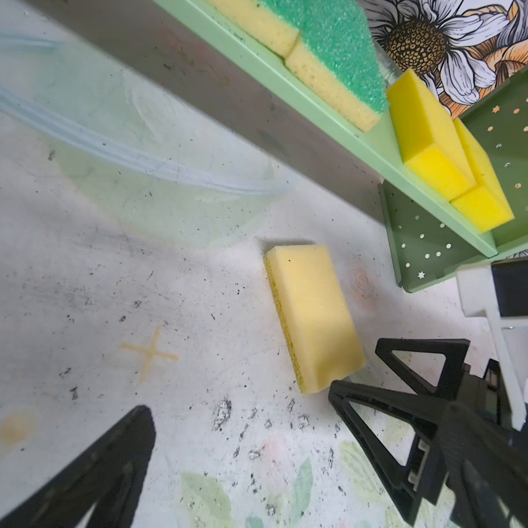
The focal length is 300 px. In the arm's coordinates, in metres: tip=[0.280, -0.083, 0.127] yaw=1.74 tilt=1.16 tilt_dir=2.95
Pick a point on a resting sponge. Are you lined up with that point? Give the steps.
Resting sponge: pixel (332, 61)
Going straight down, the gripper lands at: (167, 442)
Gap right in the picture ≈ 0.000 m
Gap up in the picture ≈ 0.160 m
Picture right, in the arm's axes = (cos(yaw), sin(yaw)) = (cos(1.74), sin(1.74)) = (-0.168, 0.986)
Picture up, in the arm's axes = (-sin(yaw), cos(yaw)) = (-0.986, -0.168)
Move = gap right * picture right + gap up * picture up = 0.000 * (-0.168, 0.986) + 0.160 * (-0.986, -0.168) = (-0.158, -0.027) m
New position = tip + move = (0.280, -0.083) + (-0.158, -0.027) = (0.122, -0.110) m
Length of the move = sqrt((-0.158)^2 + (-0.027)^2) = 0.160 m
Lined up (within 0.02 m)? 0.160 >= 0.02, so no
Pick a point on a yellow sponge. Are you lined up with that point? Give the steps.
Yellow sponge: pixel (482, 204)
Going straight down, the gripper lands at: (167, 442)
Gap right in the picture ≈ 0.192 m
Gap up in the picture ≈ 0.171 m
Picture right, in the arm's axes = (cos(yaw), sin(yaw)) = (cos(1.74), sin(1.74)) = (-0.168, 0.986)
Picture up, in the arm's axes = (-sin(yaw), cos(yaw)) = (-0.986, -0.168)
Move = gap right * picture right + gap up * picture up = 0.192 * (-0.168, 0.986) + 0.171 * (-0.986, -0.168) = (-0.201, 0.161) m
New position = tip + move = (0.280, -0.083) + (-0.201, 0.161) = (0.079, 0.078) m
Length of the move = sqrt((-0.201)^2 + 0.161^2) = 0.258 m
Lined up (within 0.02 m)? 0.258 >= 0.02, so no
